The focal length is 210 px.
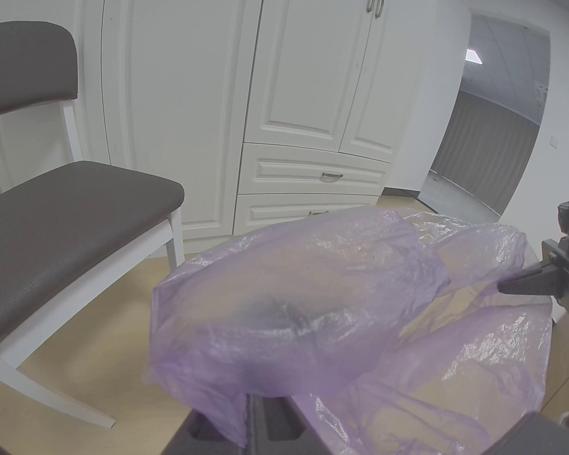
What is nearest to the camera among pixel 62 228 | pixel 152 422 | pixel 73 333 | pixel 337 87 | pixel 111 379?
pixel 62 228

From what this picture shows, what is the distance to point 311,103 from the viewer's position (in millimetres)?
663

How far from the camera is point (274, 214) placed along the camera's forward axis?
86.6 cm

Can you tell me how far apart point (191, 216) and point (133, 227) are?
0.50m

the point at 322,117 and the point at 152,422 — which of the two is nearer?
the point at 152,422

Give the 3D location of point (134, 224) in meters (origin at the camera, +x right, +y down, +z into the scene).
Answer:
(-0.186, -0.008, 0.220)

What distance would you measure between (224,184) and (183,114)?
0.26 metres

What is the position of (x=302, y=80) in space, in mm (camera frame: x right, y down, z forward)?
(71, -464, 603)

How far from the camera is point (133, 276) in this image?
613 millimetres

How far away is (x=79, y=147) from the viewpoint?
1.146 ft

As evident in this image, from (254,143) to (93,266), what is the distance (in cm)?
58.1

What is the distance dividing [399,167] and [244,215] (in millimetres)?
1866

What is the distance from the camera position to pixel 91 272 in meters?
0.18

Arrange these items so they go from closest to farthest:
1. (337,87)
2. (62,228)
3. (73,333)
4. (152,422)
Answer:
(62,228) → (152,422) → (73,333) → (337,87)

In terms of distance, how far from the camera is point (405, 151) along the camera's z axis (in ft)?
6.22

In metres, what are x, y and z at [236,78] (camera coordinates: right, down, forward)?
(-0.118, -0.420, 0.514)

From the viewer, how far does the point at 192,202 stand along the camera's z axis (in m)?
0.66

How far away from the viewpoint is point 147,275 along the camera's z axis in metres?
0.64

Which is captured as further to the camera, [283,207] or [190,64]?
[283,207]

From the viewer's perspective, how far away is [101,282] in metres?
0.20

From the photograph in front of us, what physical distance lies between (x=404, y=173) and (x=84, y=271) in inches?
98.51

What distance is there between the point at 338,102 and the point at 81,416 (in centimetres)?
109.6
